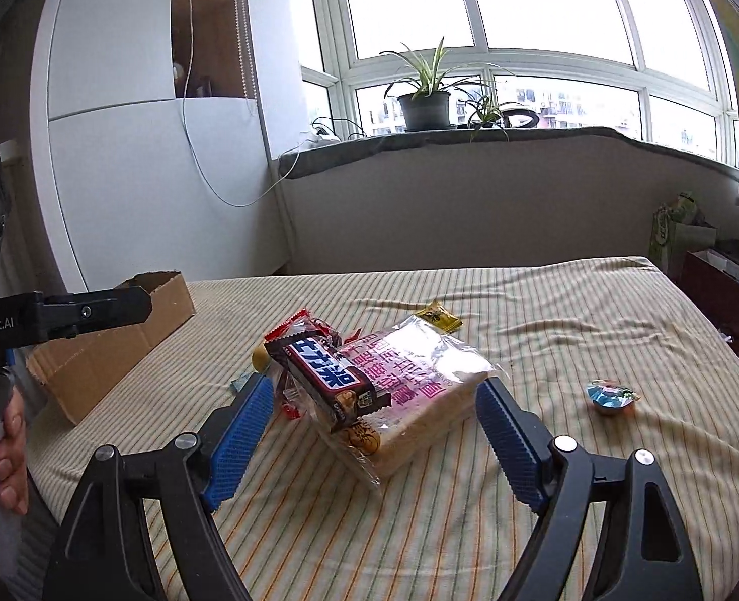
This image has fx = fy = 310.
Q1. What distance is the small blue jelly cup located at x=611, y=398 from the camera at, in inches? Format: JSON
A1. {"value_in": 5.6}

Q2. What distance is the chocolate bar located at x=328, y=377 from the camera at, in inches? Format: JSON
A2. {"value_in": 6.2}

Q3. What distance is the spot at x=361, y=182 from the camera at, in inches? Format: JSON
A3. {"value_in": 29.9}

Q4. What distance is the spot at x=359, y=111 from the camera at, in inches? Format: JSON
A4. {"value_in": 53.3}

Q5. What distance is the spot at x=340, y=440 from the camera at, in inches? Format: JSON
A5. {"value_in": 5.9}

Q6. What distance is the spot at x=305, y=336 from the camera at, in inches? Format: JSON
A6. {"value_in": 7.6}

